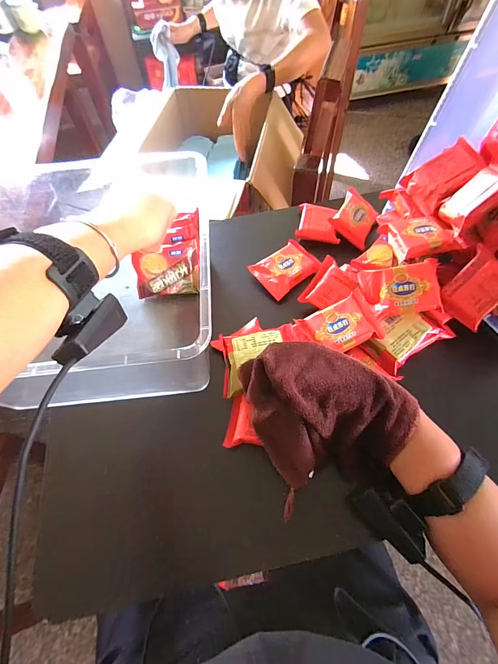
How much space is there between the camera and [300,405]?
0.268 m

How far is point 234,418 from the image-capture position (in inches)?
14.32

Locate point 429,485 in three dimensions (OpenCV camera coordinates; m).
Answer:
(0.161, 0.137, 0.283)

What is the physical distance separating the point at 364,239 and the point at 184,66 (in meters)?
2.267

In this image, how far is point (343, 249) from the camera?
2.061 ft

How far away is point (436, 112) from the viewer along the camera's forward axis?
1.366 ft

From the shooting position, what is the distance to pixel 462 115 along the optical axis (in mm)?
432

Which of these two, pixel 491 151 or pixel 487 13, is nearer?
pixel 487 13

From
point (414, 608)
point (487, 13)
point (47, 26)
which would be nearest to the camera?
point (487, 13)

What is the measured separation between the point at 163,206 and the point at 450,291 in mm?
364

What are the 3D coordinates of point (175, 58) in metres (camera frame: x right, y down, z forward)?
(-0.287, -1.072, 1.243)

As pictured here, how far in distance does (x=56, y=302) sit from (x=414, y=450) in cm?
32.5

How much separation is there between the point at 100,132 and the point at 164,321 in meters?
1.916

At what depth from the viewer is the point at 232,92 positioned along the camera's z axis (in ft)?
2.762

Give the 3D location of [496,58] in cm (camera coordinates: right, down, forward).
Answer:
(29.5, -32.6, 37.9)

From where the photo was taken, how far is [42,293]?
21.2cm

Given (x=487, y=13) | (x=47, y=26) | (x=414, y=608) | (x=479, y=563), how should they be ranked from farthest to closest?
(x=47, y=26)
(x=414, y=608)
(x=487, y=13)
(x=479, y=563)

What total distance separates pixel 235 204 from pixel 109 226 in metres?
0.380

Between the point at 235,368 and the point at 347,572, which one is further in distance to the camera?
the point at 347,572

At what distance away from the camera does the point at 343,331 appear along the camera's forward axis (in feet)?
1.246

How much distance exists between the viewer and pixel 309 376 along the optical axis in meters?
0.278

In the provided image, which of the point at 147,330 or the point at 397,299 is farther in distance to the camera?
the point at 147,330

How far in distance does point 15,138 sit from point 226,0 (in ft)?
2.674
